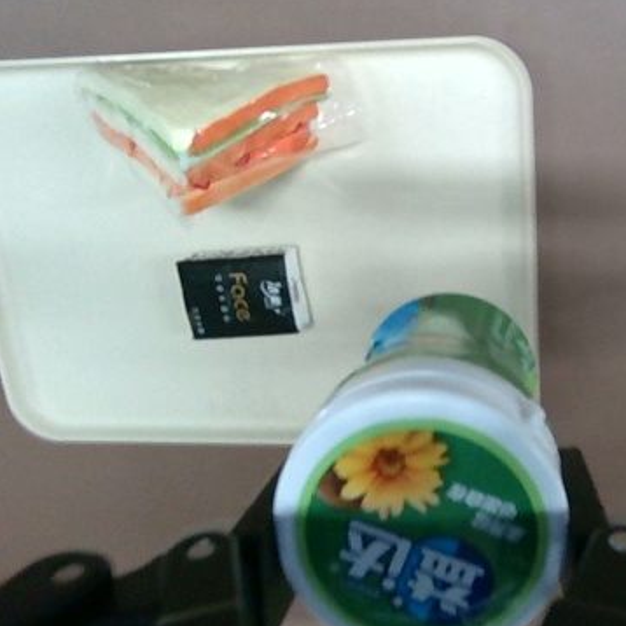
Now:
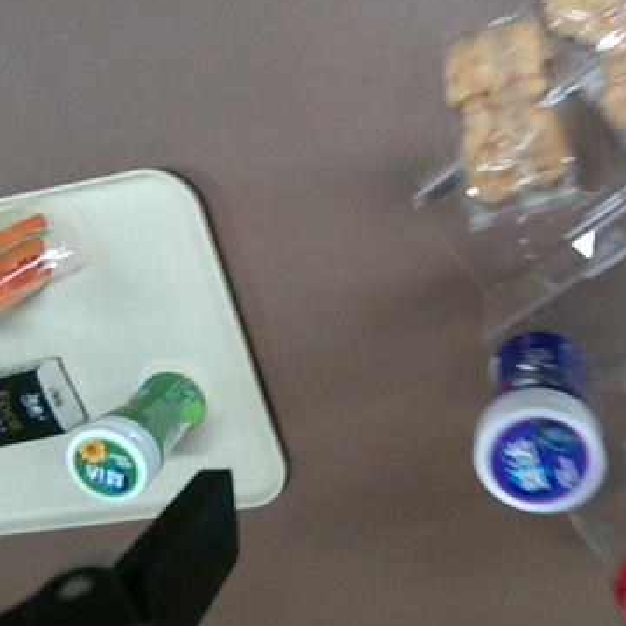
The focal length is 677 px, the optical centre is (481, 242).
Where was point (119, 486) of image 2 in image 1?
hidden
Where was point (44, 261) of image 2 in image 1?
[313, 130]
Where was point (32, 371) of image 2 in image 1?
[277, 256]
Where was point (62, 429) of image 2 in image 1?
[296, 328]
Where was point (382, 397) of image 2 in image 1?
out of view
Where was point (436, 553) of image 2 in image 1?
out of view
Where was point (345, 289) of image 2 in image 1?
out of view
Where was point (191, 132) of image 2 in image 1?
[534, 5]
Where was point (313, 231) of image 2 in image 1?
out of view
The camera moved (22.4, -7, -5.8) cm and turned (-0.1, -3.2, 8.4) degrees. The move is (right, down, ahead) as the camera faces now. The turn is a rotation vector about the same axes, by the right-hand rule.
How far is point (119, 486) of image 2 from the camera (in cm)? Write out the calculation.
Match in image 1: hidden, so can't triangulate
Depth: about 43.1 cm
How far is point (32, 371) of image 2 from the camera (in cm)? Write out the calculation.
Match in image 1: (277, 256)
Lens distortion: too large to triangulate
Depth: about 48.0 cm
